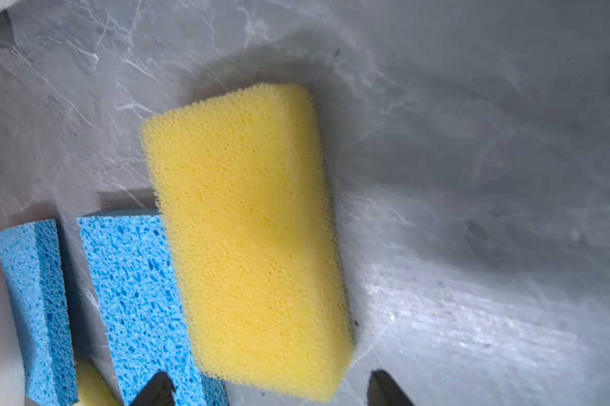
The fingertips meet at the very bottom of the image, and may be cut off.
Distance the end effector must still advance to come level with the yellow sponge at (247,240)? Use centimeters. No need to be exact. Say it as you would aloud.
Five centimetres.
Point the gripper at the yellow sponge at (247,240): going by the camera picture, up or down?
Up.
